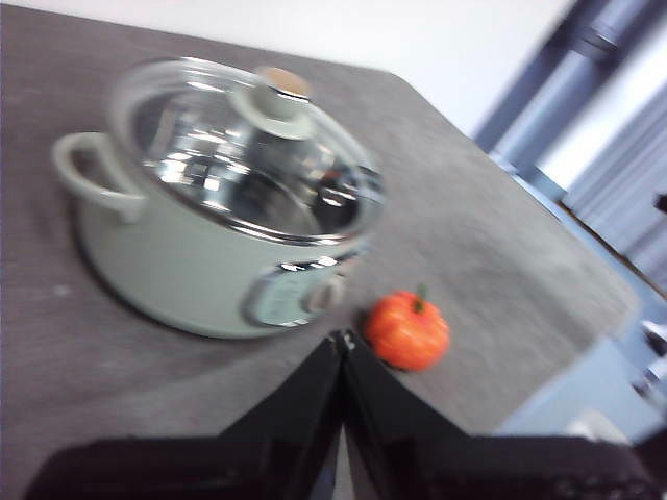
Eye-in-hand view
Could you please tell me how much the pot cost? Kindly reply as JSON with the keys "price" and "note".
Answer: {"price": null, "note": "I'm sorry, but the pot's price can't be told from the photo."}
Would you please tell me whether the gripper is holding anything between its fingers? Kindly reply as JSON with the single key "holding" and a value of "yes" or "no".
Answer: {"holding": "no"}
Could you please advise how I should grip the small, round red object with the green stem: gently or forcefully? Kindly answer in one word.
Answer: Gently
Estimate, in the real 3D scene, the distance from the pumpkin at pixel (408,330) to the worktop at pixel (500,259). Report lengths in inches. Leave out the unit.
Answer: 13.9
